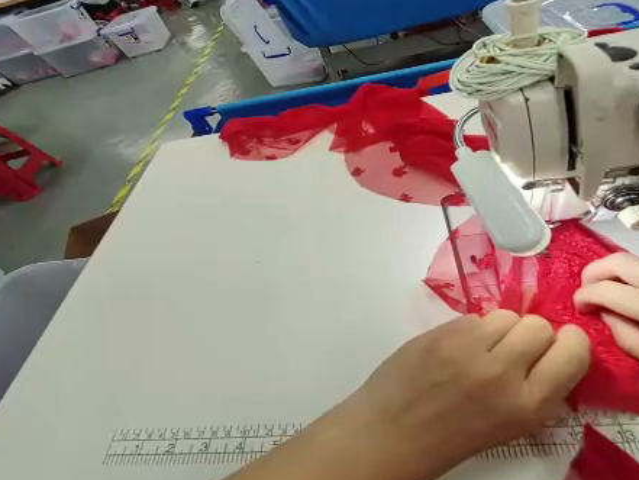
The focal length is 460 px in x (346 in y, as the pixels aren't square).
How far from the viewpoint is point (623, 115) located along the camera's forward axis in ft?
0.65

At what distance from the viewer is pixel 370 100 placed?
0.58m

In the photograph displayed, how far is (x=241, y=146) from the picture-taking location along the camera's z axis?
62.6cm

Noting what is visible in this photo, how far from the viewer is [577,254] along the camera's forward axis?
13.62 inches

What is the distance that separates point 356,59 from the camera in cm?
197.5

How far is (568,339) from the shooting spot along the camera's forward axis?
269 mm

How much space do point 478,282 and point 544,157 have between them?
0.16 meters

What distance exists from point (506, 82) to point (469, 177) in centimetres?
7.4

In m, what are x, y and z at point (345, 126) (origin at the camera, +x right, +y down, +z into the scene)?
(0.034, -0.198, 0.571)

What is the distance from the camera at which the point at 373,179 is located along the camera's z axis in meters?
0.49

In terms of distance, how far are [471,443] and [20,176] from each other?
251.1 centimetres

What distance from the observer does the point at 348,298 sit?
401 millimetres

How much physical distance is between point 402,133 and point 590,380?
375 millimetres

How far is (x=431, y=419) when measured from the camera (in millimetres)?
242

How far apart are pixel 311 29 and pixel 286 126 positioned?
1.18m

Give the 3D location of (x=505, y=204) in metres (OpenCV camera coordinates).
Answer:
(0.095, -0.025, 0.230)

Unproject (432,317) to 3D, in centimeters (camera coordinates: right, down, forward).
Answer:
(8.6, 7.2, 36.7)
